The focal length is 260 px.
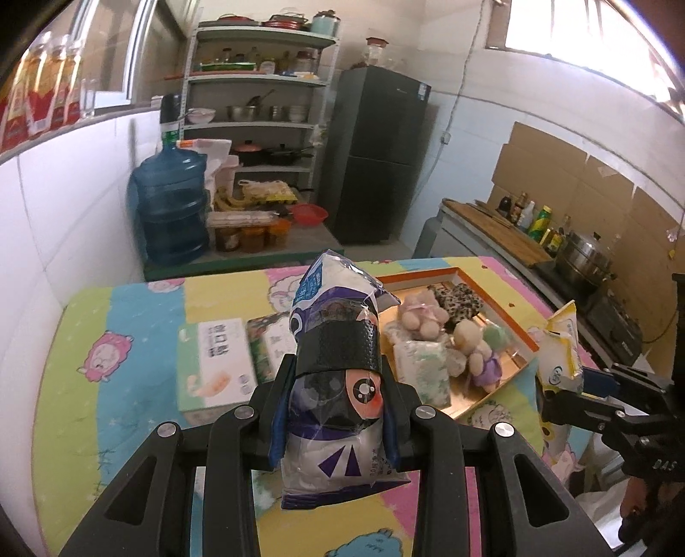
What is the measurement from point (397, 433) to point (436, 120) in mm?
2381

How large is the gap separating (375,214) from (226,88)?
1.639 meters

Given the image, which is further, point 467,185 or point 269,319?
point 467,185

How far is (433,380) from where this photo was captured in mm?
252

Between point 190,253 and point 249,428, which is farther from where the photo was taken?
point 190,253

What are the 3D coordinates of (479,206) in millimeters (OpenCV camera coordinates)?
(866, -528, 1382)

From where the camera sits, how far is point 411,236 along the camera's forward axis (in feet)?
7.642

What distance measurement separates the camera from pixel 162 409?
0.206m

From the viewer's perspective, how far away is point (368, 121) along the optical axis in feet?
5.194

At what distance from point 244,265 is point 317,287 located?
0.903m

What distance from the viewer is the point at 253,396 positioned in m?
0.087

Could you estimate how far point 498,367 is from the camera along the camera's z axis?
0.283m

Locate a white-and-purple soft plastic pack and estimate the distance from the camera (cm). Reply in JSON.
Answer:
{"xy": [331, 386], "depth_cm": 8.6}

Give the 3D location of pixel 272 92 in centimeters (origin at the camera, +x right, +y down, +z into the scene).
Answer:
(-50.9, -157.4, 158.9)

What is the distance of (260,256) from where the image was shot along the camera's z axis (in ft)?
3.141

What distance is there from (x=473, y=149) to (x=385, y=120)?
0.680m

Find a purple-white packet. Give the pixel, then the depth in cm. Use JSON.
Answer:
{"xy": [329, 343], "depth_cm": 9.7}

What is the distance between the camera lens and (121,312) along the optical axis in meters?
0.282

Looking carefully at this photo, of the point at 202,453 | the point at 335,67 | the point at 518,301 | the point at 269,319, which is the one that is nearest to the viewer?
the point at 202,453
